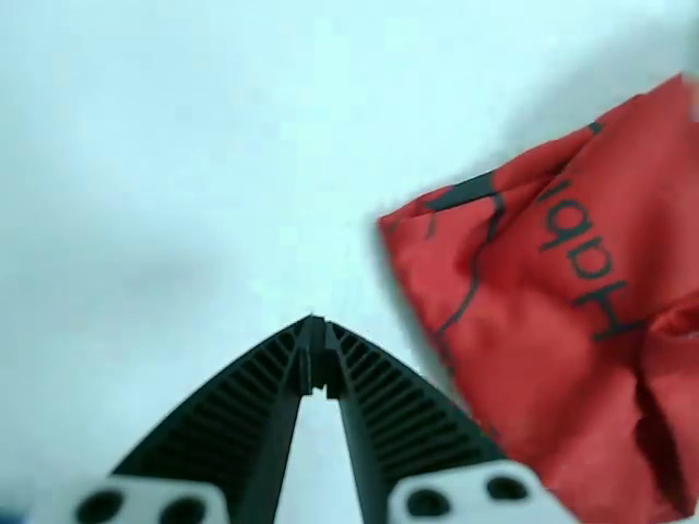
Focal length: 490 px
Report the depth value at the surface at [498, 139]. (Unit: centimetres) Answer in a sentence.
The surface at [498, 139] sits 18.2 cm from the camera.

The surface at [601, 93] — depth in centimetres? Answer in a sentence.
Looking through the camera, the surface at [601, 93] is about 17.7 cm away.

Please verify whether the lens is less than 14 cm from the surface at [332, 274]. (yes/no)
No.

What's the distance from my viewpoint to the surface at [540, 466] in centimetres? Answer in a sentence.
The estimated depth of the surface at [540, 466] from the camera is 18.3 cm.

How far does the camera sit from the surface at [271, 216] in centimetres? Answer in a sentence.
From the viewpoint of this photo, the surface at [271, 216] is 19.3 cm away.

